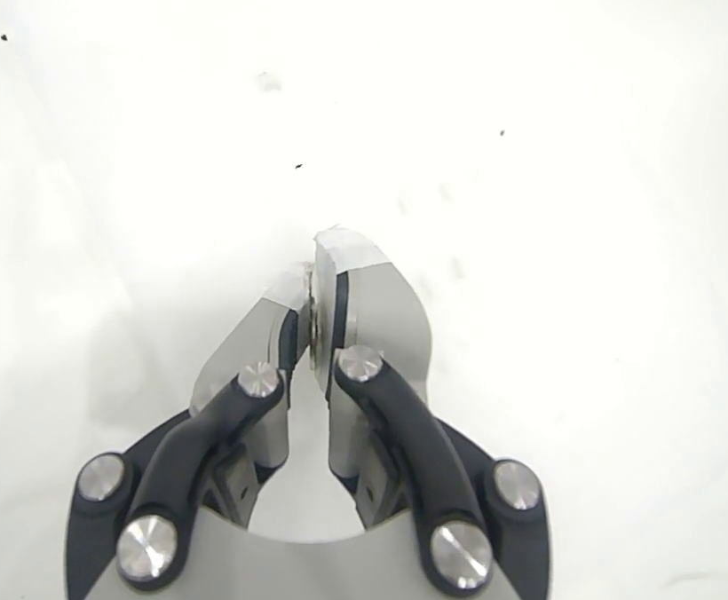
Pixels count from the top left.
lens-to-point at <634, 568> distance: 17 centimetres
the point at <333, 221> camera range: 14 centimetres
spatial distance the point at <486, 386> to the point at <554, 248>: 6 centimetres
